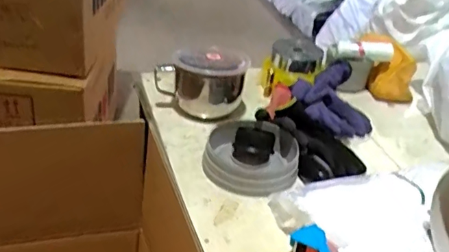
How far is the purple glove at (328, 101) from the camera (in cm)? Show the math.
Opposite edges: (328, 65), (364, 136)
Actual size ≈ 15.2 cm
Size in pixels = sqrt((364 - 328)^2 + (136 - 65)^2) = 80 px
Focal length ≈ 500 px
Distance from the camera = focal length * actual size / size in pixels = 500 * 15.2 / 80 = 95.0 cm
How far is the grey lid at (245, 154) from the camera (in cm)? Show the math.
Opposite edges: (202, 158), (298, 158)
Actual size ≈ 16.0 cm
Size in pixels = 298 - 202 = 96 px
Distance from the camera = focal length * actual size / size in pixels = 500 * 16.0 / 96 = 83.3 cm
